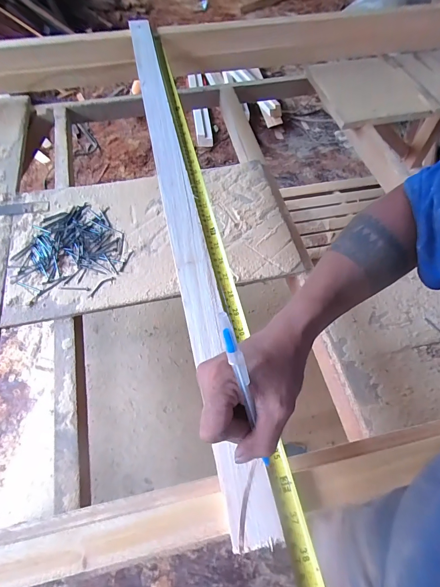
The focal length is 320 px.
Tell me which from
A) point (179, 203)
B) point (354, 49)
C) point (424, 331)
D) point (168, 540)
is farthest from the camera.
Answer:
point (354, 49)

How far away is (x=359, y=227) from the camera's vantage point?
0.332m

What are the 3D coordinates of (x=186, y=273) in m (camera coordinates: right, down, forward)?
(-0.041, -0.025, 0.393)

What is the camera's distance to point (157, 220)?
61.8 cm

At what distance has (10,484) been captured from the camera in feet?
3.567

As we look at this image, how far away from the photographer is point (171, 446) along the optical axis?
114.1cm

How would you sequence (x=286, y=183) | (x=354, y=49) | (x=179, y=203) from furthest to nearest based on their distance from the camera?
(x=286, y=183), (x=354, y=49), (x=179, y=203)

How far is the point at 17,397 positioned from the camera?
122.2 cm

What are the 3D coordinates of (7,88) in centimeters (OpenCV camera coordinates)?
(-54.9, -53.1, 82.2)

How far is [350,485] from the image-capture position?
291mm

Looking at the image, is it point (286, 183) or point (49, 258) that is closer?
point (49, 258)

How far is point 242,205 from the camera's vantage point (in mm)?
642

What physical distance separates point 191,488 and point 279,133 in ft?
7.006

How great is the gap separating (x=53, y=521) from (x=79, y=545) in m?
0.065

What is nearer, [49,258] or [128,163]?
[49,258]

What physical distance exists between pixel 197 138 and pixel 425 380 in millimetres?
1925

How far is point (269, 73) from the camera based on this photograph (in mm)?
907

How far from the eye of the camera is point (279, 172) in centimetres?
189.0

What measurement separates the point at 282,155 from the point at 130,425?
1700mm

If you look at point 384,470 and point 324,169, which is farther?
point 324,169

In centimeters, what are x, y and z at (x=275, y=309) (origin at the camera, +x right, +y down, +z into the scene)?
(24.9, 7.2, 141.8)

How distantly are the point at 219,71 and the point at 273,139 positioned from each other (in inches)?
49.59

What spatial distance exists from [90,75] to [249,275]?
701mm
